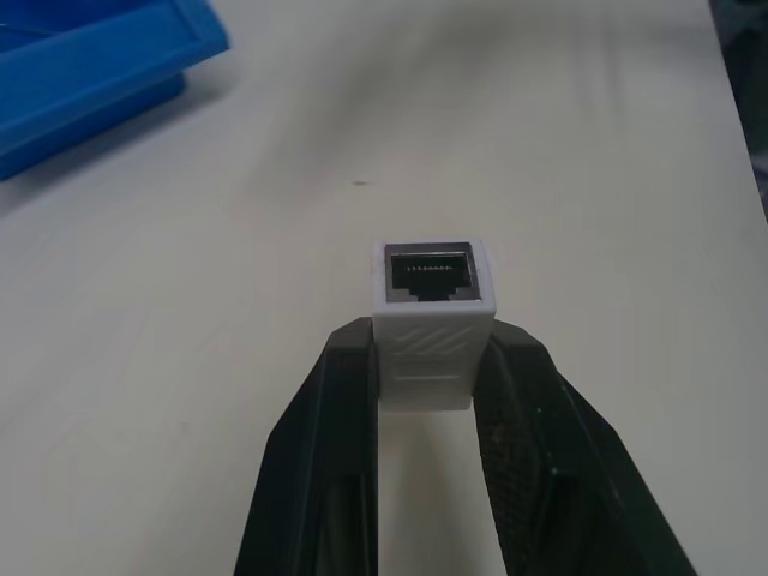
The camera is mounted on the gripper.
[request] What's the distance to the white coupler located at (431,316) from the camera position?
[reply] It's 78 millimetres away.
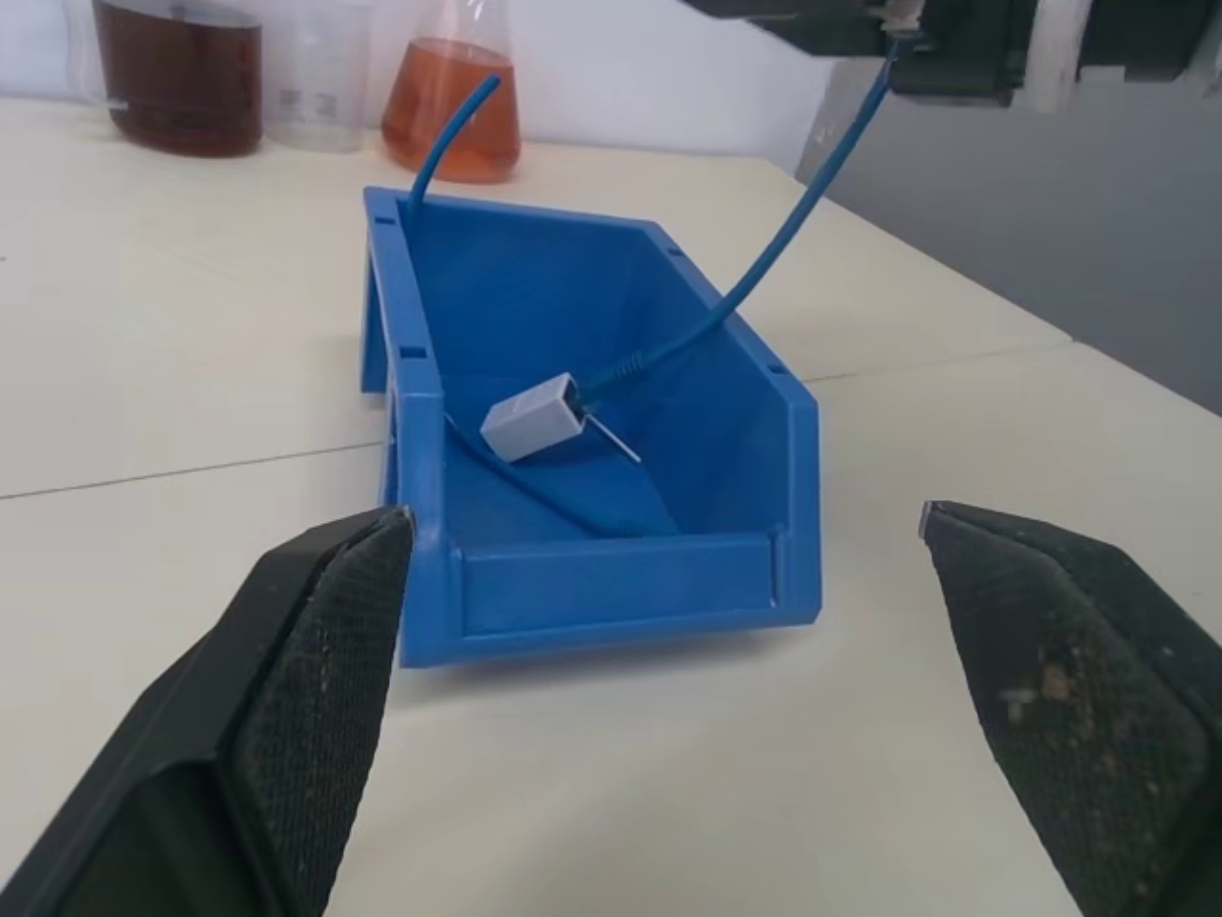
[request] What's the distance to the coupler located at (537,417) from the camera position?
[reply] It's 285 millimetres away.
